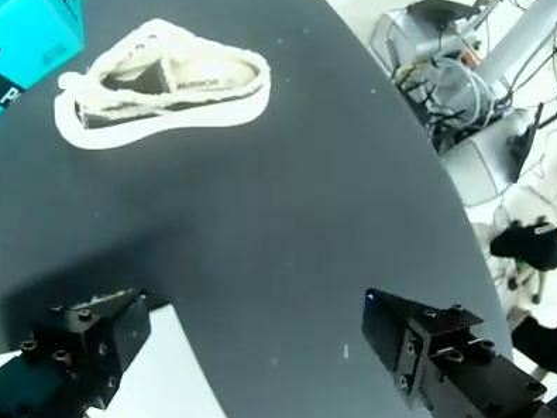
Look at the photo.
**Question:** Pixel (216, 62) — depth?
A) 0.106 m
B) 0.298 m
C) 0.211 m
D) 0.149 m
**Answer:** B

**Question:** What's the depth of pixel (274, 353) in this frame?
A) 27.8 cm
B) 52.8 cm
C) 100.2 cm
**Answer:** A

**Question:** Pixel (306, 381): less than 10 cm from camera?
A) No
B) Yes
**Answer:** A

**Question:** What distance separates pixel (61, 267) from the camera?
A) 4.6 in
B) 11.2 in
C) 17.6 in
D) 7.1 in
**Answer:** B

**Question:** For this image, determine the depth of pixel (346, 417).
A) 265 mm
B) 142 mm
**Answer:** A

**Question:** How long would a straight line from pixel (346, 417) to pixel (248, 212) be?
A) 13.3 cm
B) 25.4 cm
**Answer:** B

